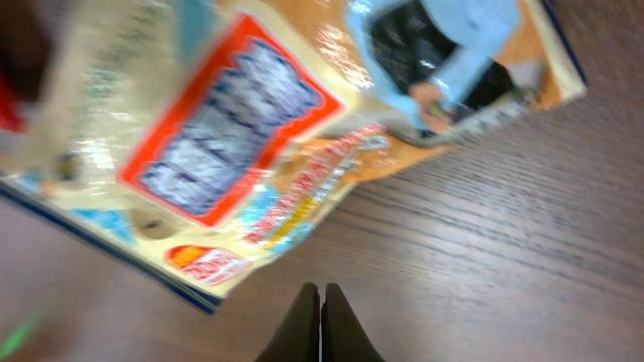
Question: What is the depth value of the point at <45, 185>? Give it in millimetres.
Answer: Roughly 133 mm.

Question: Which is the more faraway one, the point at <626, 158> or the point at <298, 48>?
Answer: The point at <626, 158>.

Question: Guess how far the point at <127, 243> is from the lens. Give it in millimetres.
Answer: Roughly 150 mm.

